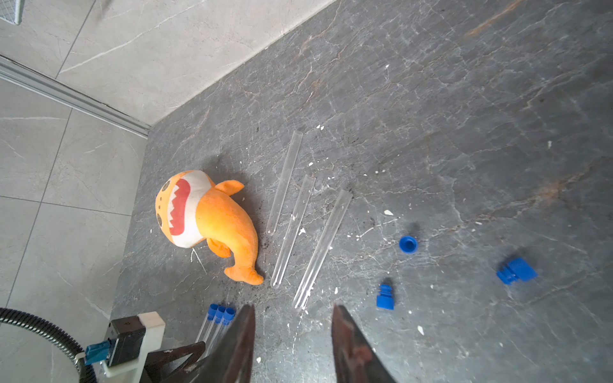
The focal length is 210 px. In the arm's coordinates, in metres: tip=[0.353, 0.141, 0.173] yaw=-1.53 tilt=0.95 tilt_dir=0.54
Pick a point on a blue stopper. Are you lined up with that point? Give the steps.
Blue stopper: at (384, 298)
Where the gripper would land if it went straight down: (380, 291)
Error right in the image ≈ 0.004 m
Error up in the image ≈ -0.005 m
Image right, in the arm's axes = (cos(yaw), sin(yaw)) = (cos(-1.53), sin(-1.53)) = (0.041, -0.999)
Image up, in the arm's axes = (-sin(yaw), cos(yaw)) = (0.999, 0.041)
Move = error right × image right + error up × image up = 0.004 × (0.041, -0.999) + (-0.005) × (0.999, 0.041) = (-0.005, -0.004) m
New position = tip + move = (0.353, 0.141) + (-0.005, -0.004) = (0.348, 0.137) m
Length of the move = √((-0.005)² + (-0.004)²) = 0.006 m
Lined up (within 0.02 m)? 0.006 < 0.02, so yes
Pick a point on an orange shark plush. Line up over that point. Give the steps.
Orange shark plush: at (199, 213)
Where the gripper would land if it went straight down: (380, 291)
Error right in the image ≈ -0.229 m
Error up in the image ≈ 0.090 m
Image right, in the arm's axes = (cos(yaw), sin(yaw)) = (cos(-1.53), sin(-1.53)) = (0.041, -0.999)
Image up, in the arm's axes = (-sin(yaw), cos(yaw)) = (0.999, 0.041)
Move = error right × image right + error up × image up = -0.229 × (0.041, -0.999) + 0.090 × (0.999, 0.041) = (0.081, 0.232) m
New position = tip + move = (0.353, 0.141) + (0.081, 0.232) = (0.434, 0.373) m
Length of the move = √(0.081² + 0.232²) = 0.246 m
Lined up already (within 0.02 m)? 0.246 ≥ 0.02, so no
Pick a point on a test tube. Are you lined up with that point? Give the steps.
Test tube: at (214, 306)
Where the gripper would land if it went straight down: (380, 291)
Error right in the image ≈ -0.261 m
Error up in the image ≈ -0.034 m
Image right, in the arm's axes = (cos(yaw), sin(yaw)) = (cos(-1.53), sin(-1.53)) = (0.041, -0.999)
Image up, in the arm's axes = (-sin(yaw), cos(yaw)) = (0.999, 0.041)
Move = error right × image right + error up × image up = -0.261 × (0.041, -0.999) + (-0.034) × (0.999, 0.041) = (-0.045, 0.259) m
New position = tip + move = (0.353, 0.141) + (-0.045, 0.259) = (0.308, 0.400) m
Length of the move = √((-0.045)² + 0.259²) = 0.263 m
Lined up (within 0.02 m)? 0.263 ≥ 0.02, so no
